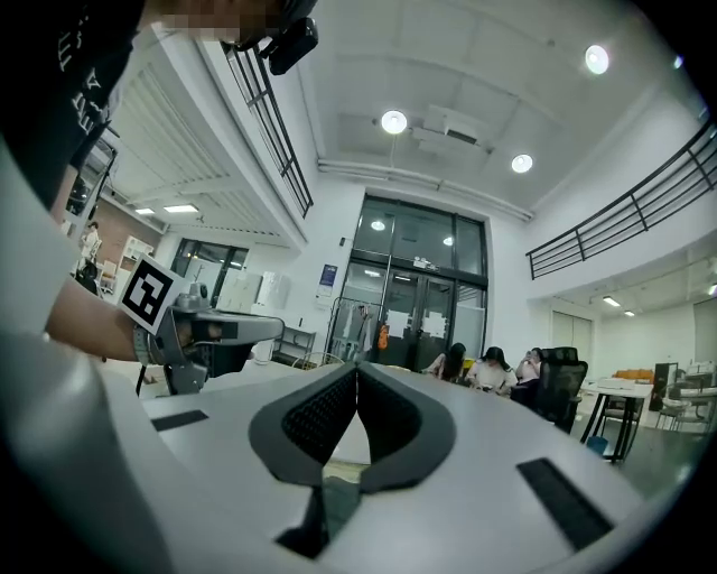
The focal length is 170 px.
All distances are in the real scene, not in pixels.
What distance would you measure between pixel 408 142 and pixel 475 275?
3644 millimetres

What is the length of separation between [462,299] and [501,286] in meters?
0.992

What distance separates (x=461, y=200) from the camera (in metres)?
3.796

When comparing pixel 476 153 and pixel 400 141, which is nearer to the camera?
pixel 476 153

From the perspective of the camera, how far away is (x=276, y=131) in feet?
6.121

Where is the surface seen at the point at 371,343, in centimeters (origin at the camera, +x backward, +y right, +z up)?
(-328.3, 21.2, -123.9)

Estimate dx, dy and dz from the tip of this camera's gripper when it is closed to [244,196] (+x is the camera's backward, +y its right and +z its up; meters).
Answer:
(-2.166, -1.872, 1.431)

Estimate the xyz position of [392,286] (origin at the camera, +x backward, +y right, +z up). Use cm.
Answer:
(-356.9, 67.8, -9.9)

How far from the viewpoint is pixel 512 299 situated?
313.7 centimetres

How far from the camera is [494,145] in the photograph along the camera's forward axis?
2.667m

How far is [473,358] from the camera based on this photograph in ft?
10.443

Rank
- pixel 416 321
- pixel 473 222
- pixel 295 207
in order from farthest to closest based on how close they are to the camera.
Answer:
1. pixel 473 222
2. pixel 416 321
3. pixel 295 207

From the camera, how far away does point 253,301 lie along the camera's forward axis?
9.323 feet

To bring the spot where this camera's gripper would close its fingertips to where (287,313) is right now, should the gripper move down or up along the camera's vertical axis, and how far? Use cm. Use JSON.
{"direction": "down", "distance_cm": 56.8}

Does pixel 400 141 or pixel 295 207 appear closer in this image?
pixel 295 207

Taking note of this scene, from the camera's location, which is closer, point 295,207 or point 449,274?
point 295,207

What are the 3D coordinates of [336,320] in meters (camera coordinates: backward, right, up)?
(-3.366, -0.488, -0.774)

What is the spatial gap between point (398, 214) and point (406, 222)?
0.290 meters

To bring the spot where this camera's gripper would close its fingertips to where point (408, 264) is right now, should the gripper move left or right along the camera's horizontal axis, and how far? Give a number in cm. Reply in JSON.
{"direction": "right", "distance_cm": 105.2}

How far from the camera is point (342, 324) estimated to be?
131.65 inches

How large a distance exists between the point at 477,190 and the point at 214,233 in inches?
284.16

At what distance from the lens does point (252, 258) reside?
3475 mm

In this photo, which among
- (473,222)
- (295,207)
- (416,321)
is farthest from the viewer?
(473,222)

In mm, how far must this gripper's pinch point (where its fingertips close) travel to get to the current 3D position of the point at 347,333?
2932

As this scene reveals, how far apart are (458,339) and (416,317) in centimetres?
109.9

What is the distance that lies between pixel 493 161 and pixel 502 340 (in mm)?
4311

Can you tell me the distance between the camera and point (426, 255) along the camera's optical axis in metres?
3.812
